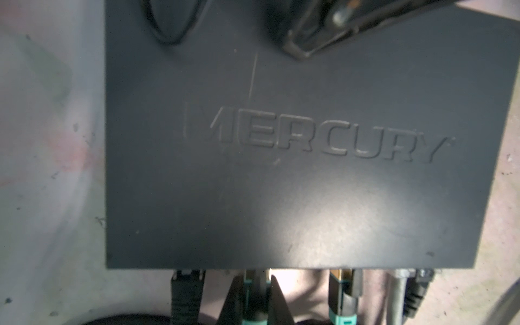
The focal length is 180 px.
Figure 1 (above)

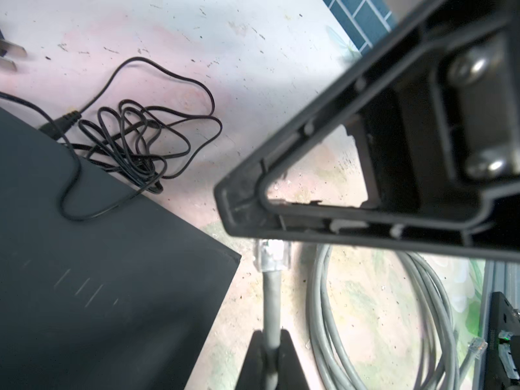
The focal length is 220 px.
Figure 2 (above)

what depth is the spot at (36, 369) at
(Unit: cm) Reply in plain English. Roughly 8.4 cm from the viewpoint.
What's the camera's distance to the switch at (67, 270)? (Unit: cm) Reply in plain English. I'd estimate 10.2 cm.
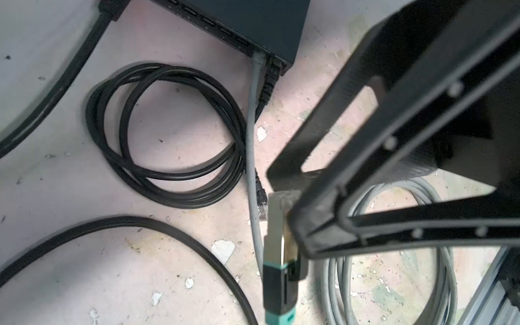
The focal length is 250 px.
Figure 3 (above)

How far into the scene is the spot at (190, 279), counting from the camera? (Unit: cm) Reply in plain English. 18.5 cm or so.
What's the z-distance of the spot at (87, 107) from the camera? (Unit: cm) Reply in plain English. Somewhere near 18.0 cm.
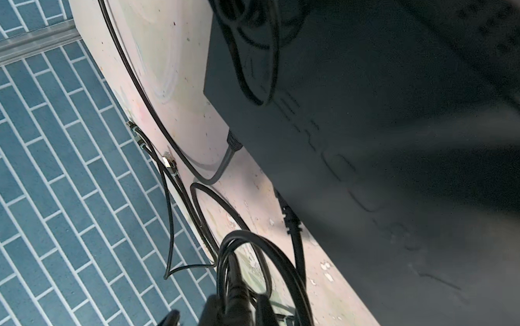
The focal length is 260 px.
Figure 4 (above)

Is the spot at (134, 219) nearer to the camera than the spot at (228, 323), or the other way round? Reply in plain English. The spot at (228, 323) is nearer.
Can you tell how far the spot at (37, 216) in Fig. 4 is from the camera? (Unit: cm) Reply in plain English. Looks like 51.7 cm.
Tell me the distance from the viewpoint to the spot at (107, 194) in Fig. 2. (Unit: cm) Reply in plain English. Somewhere near 12.3 cm.
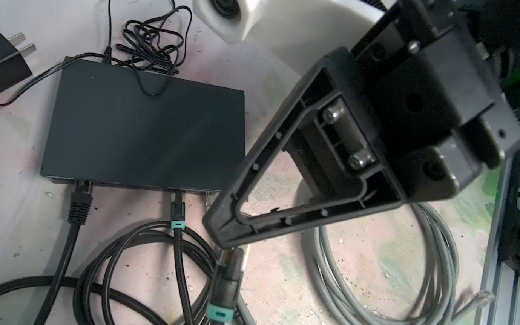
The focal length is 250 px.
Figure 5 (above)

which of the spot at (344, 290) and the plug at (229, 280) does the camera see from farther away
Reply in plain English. Probably the spot at (344, 290).
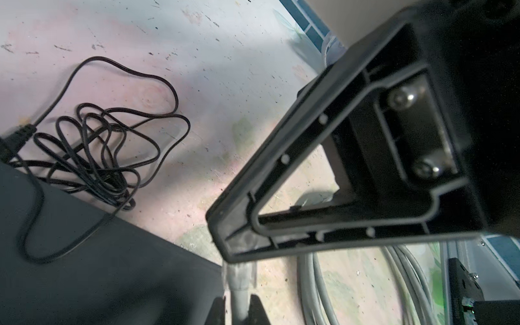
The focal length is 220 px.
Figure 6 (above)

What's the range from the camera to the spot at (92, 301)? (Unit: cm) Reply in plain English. That's 8.0 cm.
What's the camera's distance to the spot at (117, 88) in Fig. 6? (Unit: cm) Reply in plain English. 16.1 cm or so.
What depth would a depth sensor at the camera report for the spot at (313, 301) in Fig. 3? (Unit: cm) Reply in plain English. Estimated at 21.4 cm.
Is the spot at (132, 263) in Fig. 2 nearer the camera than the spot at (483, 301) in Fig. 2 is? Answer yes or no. Yes.
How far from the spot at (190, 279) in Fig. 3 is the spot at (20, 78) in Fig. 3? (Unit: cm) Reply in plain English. About 16.6 cm apart.
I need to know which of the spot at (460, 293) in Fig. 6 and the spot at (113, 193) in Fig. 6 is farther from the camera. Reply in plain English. the spot at (460, 293) in Fig. 6
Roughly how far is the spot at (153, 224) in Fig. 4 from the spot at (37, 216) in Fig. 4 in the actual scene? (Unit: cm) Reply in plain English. Estimated: 24.2 cm.
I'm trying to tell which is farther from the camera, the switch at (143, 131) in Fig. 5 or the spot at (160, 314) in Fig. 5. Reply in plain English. the switch at (143, 131) in Fig. 5
